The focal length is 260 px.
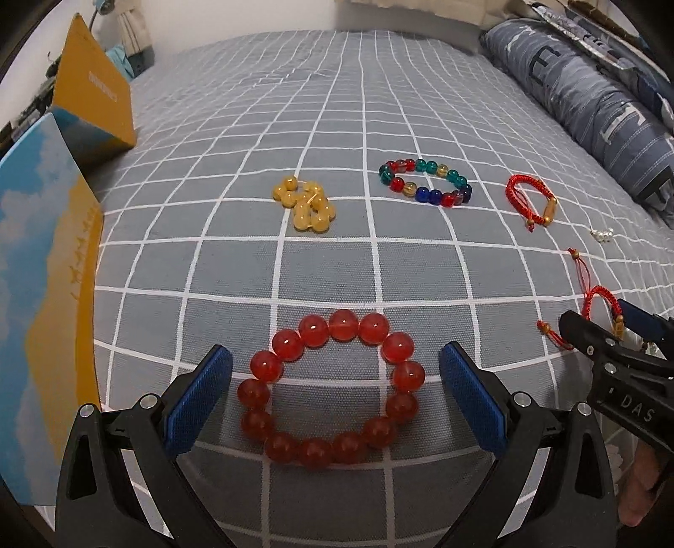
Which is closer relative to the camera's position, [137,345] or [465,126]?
[137,345]

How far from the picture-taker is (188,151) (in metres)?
0.211

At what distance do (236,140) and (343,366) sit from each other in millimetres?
231

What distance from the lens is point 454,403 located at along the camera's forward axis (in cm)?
9.6

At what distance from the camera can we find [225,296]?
12.2 cm

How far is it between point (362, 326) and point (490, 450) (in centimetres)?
7.4

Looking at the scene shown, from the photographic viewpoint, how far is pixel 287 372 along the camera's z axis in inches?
4.17

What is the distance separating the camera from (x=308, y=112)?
10.30 inches

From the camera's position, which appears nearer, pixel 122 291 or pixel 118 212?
pixel 122 291

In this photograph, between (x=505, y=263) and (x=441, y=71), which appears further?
(x=441, y=71)

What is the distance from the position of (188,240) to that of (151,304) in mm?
46

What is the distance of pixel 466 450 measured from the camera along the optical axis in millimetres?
83

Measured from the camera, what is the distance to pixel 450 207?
0.161m

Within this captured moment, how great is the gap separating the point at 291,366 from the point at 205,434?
0.171ft

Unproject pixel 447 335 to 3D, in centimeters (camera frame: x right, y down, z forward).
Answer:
(5.4, 2.8, 11.3)

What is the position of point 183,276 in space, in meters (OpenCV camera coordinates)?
(-0.085, 0.000, 0.127)

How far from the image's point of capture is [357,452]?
0.272 ft
